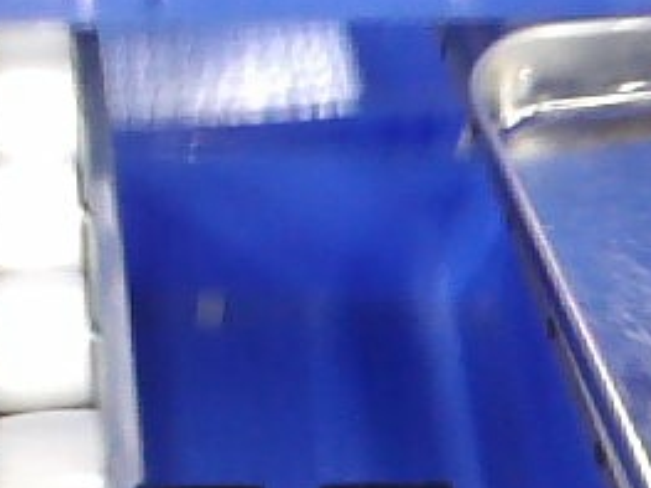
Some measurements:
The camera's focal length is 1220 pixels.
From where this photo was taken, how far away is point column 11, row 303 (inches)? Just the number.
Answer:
11.0
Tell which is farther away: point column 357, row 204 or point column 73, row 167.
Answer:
point column 357, row 204
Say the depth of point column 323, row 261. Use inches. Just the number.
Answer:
36.4
